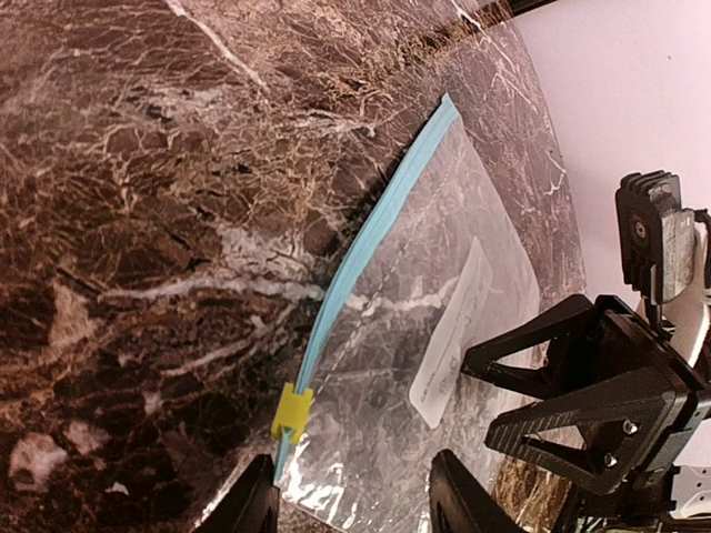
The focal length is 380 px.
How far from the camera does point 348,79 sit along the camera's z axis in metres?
0.15

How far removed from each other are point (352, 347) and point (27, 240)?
11.0cm

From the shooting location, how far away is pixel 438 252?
0.612ft

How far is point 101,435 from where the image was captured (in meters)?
0.07

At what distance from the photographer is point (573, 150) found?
1.734 feet

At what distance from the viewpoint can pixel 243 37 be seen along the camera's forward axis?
11.8 centimetres

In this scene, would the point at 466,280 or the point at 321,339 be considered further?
the point at 466,280

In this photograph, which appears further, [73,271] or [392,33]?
[392,33]

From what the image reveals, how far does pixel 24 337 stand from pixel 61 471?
0.03 metres

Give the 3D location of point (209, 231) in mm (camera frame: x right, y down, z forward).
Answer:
(-39, -10, 103)

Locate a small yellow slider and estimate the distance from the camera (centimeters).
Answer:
[291, 412], 10.1 centimeters

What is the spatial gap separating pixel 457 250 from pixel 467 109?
11.4 centimetres

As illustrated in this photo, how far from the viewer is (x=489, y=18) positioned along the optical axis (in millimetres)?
356

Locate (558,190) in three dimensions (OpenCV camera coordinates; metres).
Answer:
(0.266, -0.097, 0.421)

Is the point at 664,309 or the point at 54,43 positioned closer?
the point at 54,43

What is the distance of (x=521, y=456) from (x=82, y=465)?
161 millimetres

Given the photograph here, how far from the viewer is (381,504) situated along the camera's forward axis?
13.8cm

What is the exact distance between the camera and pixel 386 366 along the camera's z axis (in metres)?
0.15
